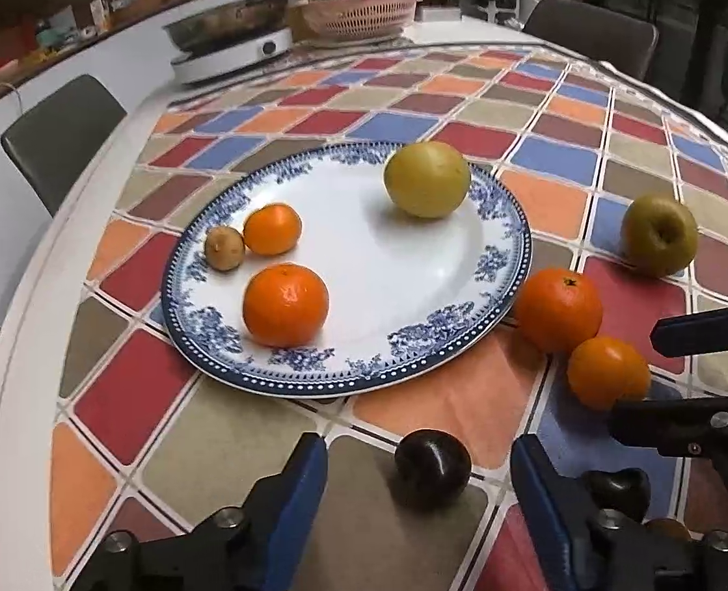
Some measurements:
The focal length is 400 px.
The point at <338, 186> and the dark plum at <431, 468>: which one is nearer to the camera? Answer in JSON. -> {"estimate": "dark plum at <431, 468>"}
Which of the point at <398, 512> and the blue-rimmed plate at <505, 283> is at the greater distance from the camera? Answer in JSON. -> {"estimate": "blue-rimmed plate at <505, 283>"}
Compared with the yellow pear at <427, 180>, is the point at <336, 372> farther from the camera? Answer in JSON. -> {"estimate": false}
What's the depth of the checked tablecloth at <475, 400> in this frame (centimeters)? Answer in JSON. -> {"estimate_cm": 15.8}
